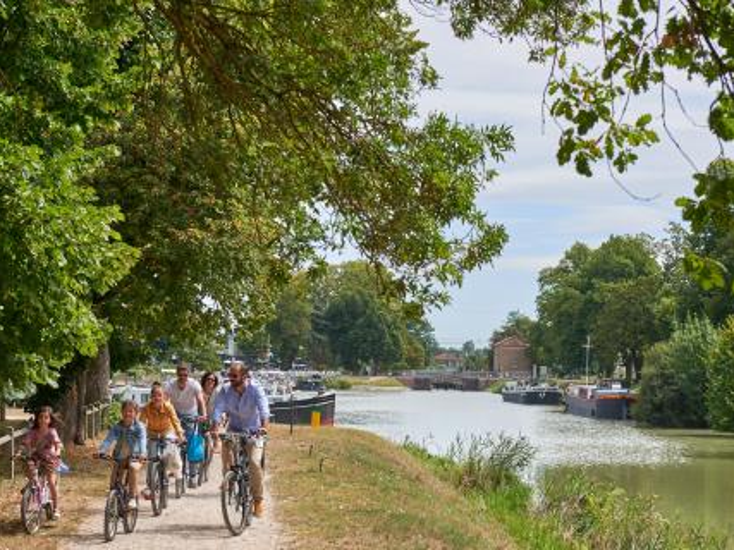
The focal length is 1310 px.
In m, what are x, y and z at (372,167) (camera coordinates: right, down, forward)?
(0.04, -0.75, 9.08)

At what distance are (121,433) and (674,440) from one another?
43.4 m

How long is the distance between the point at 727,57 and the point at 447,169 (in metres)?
5.38

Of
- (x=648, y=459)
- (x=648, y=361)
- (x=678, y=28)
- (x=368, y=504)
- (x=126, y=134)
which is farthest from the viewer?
(x=648, y=361)

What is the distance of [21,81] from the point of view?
15.9 m

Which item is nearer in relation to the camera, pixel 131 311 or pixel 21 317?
pixel 21 317

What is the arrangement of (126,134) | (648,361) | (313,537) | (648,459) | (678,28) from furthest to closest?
(648,361) > (648,459) > (126,134) > (313,537) > (678,28)

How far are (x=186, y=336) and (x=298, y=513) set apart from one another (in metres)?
8.98

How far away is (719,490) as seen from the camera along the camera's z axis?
108ft

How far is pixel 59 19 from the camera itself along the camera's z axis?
617 inches

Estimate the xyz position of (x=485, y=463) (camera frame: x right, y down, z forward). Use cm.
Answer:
(228, 362, 2508)

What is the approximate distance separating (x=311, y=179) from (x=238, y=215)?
11965mm

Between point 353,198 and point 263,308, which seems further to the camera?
point 263,308

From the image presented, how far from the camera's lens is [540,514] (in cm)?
2036

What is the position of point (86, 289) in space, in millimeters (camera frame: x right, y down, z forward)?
(-3333, 174, 15689)

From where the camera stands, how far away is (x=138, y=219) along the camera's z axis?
852 inches

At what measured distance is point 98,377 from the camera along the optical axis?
94.0 ft

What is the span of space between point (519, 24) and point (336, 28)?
1.24 m

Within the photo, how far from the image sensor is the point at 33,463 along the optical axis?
1422 centimetres

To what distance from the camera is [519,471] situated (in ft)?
94.6

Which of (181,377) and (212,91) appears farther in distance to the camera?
(181,377)

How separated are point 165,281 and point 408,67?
38.6ft

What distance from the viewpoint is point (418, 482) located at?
71.4ft
